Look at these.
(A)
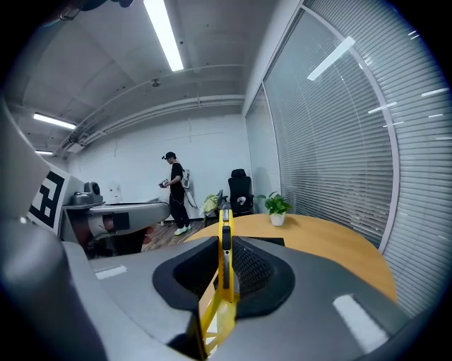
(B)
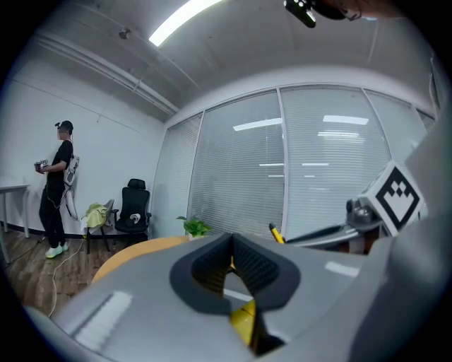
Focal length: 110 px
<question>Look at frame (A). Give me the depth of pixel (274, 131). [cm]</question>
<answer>117 cm</answer>
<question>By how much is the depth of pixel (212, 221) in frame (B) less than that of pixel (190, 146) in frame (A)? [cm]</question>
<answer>137 cm</answer>
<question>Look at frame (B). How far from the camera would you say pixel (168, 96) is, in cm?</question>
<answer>197 cm</answer>
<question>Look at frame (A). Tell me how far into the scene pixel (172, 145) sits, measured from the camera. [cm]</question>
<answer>240 cm</answer>
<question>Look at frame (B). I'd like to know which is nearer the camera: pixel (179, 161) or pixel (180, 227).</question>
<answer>pixel (180, 227)</answer>
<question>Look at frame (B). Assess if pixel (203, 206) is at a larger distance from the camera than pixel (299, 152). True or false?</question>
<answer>true</answer>
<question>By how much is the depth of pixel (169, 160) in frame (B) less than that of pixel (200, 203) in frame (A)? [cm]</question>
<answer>87 cm</answer>
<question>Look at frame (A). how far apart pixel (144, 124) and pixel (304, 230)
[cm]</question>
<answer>374 cm</answer>
